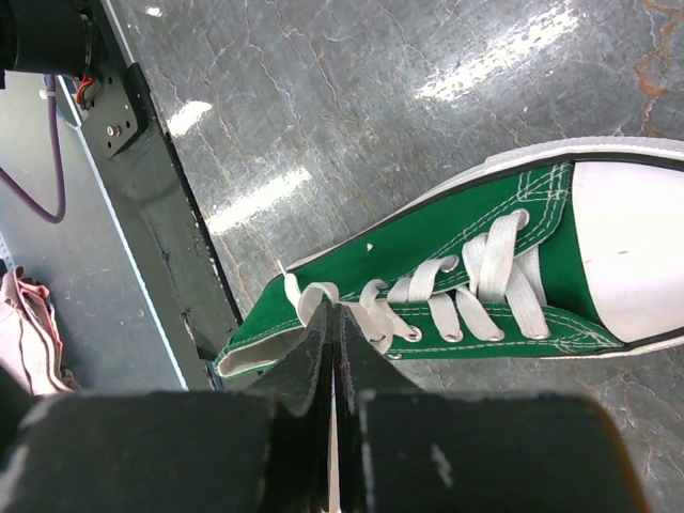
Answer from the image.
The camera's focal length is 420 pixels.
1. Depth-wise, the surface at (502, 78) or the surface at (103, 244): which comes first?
The surface at (502, 78).
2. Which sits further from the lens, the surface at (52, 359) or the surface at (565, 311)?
The surface at (52, 359).
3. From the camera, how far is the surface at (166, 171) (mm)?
353 mm.
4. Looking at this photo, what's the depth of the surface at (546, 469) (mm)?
31 mm.
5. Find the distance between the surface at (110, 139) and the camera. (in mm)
374 mm.
